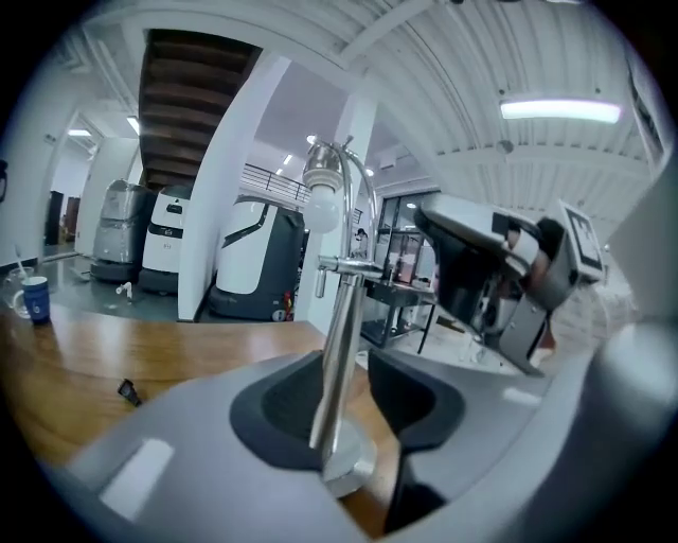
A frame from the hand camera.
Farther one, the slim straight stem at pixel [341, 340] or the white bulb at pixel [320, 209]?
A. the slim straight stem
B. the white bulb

B

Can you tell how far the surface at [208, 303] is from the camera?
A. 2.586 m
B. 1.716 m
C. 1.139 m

C

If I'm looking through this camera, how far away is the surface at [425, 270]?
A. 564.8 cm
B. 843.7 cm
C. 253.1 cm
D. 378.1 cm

A

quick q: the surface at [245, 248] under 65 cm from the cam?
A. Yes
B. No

B

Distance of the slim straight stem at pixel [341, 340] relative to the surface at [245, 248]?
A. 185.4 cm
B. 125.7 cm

B

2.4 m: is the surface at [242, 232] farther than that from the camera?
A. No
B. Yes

A

